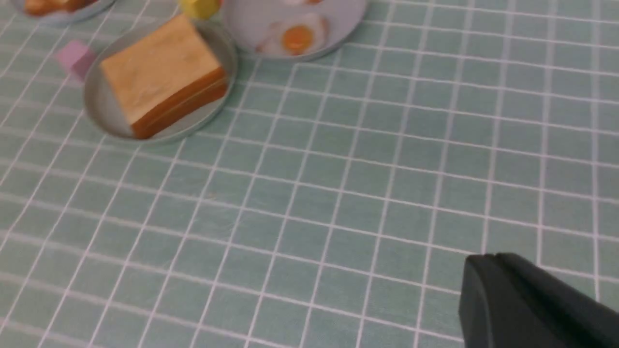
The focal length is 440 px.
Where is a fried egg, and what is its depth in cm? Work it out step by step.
Position in the image: (295, 35)
Opposite edges: (259, 45), (328, 28)
Apparent size = √((328 - 259)² + (45 - 28)²) = 71 px
Physical size ≈ 9.1 cm
Distance = focal length × physical size / apparent size = 440 × 9.1 / 71 = 56.4 cm
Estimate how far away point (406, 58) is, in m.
0.53
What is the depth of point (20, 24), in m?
0.64
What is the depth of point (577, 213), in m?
0.42
